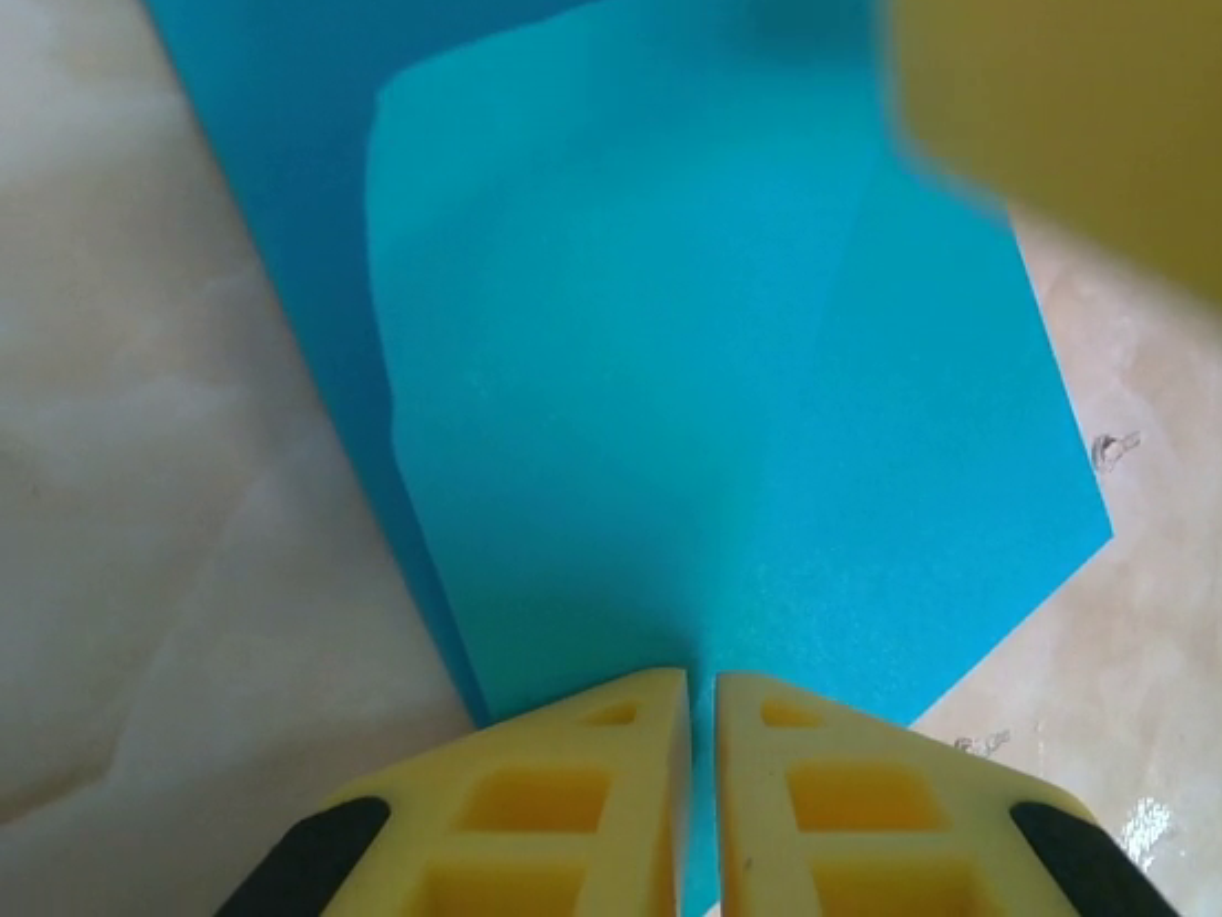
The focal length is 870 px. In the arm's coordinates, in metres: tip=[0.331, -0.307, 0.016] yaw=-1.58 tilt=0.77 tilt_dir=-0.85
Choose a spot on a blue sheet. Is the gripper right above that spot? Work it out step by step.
Blue sheet: pixel (690, 387)
Where the gripper would land: (683, 703)
Gap right in the image ~ 0.001 m
Gap up in the image ~ 0.035 m
Image right, in the arm's axes = (cos(yaw), sin(yaw)) = (cos(-1.58), sin(-1.58)) = (-0.009, -1.000)
Image up, in the arm's axes = (-sin(yaw), cos(yaw)) = (1.000, -0.009)
Move = gap right * image right + gap up * image up = 0.001 * (-0.009, -1.000) + 0.035 * (1.000, -0.009) = (0.035, -0.001) m
New position = tip + move = (0.331, -0.307) + (0.035, -0.001) = (0.366, -0.308) m
Distance to move = sqrt(0.035**2 + (-0.001)**2) = 0.035 m
Lined up (within 0.02 m)? 0.035 >= 0.02, so no
